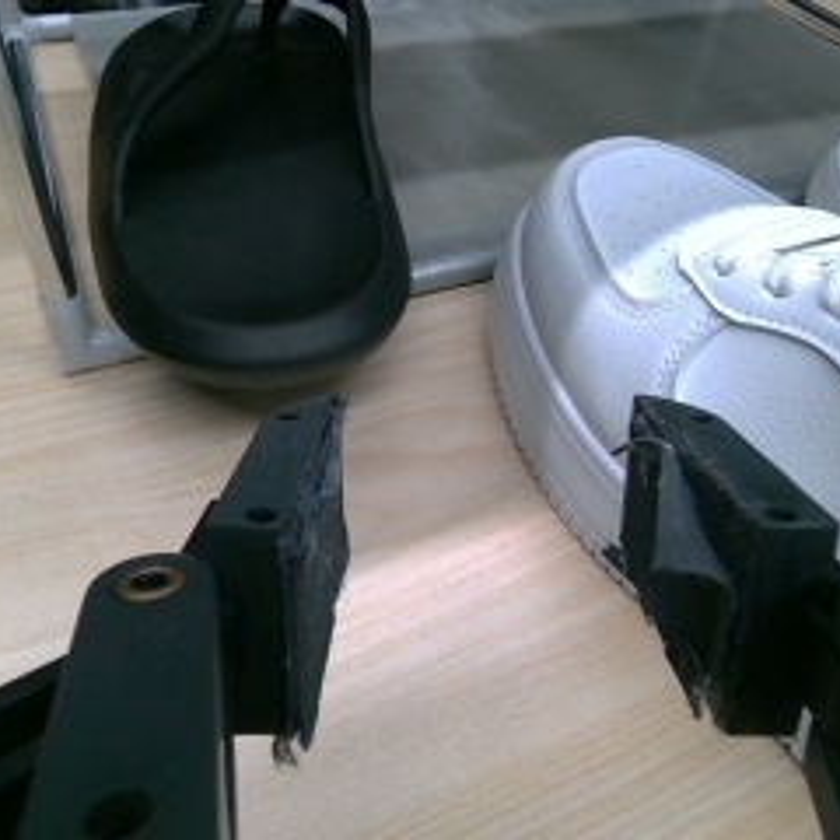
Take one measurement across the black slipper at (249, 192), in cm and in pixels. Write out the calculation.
True span ~ 9.2 cm
Edge pixels: (91, 220), (384, 169)
Apparent span = sqrt((384 - 91)**2 + (220 - 169)**2) = 297 px
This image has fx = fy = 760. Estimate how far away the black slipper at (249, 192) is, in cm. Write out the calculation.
Distance from the camera = focal length * true span / apparent span = 760 * 9.2 / 297 = 23.5 cm
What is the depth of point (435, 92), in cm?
37.9
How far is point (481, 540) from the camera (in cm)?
20.2
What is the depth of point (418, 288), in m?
0.27
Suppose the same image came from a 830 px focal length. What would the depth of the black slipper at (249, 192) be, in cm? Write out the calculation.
Distance from the camera = focal length * true span / apparent span = 830 * 9.2 / 297 = 25.7 cm
